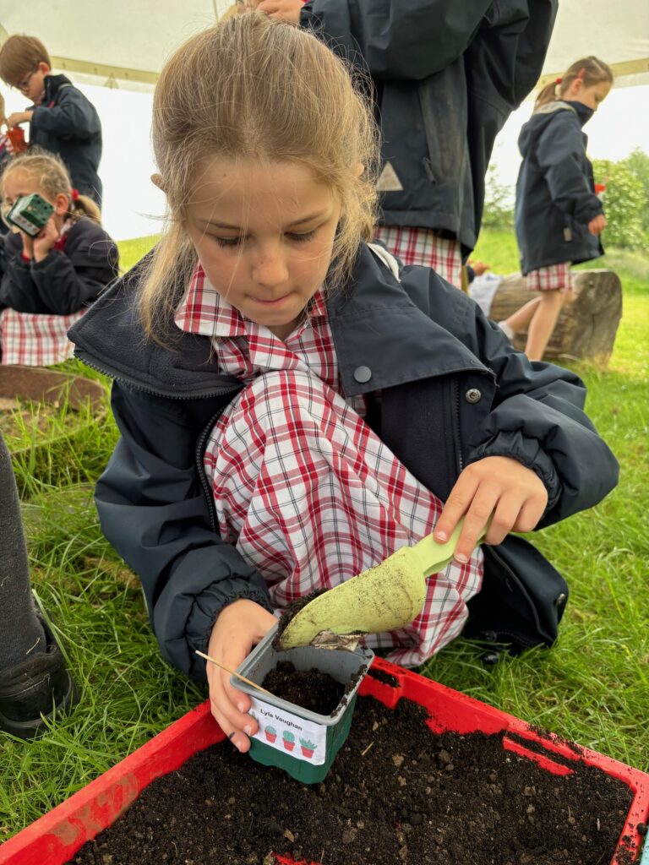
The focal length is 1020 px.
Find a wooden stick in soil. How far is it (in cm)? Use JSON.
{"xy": [232, 672], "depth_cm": 80.8}
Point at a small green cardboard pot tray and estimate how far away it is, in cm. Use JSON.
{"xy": [294, 722], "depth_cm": 79.5}
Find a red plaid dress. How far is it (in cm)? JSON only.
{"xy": [314, 473], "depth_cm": 94.7}
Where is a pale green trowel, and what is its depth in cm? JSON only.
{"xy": [372, 599], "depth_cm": 78.5}
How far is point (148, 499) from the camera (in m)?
0.986
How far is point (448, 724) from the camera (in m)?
0.909
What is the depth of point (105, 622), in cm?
107.6
